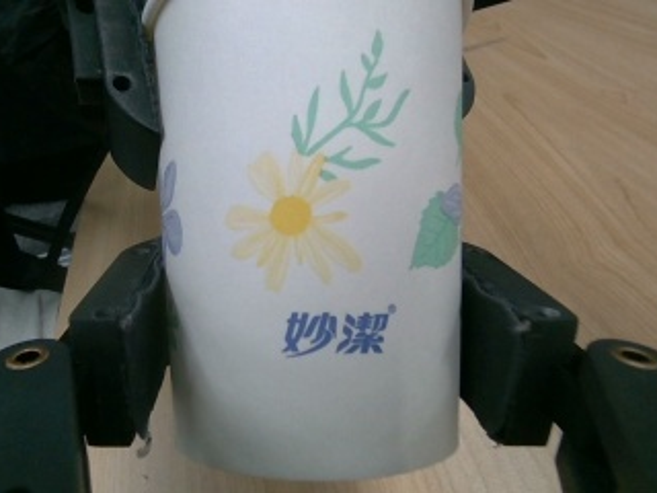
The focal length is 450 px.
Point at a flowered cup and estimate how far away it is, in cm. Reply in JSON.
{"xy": [311, 85], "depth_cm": 6.9}
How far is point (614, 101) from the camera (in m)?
0.31
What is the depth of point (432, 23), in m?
0.07
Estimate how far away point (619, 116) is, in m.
0.30
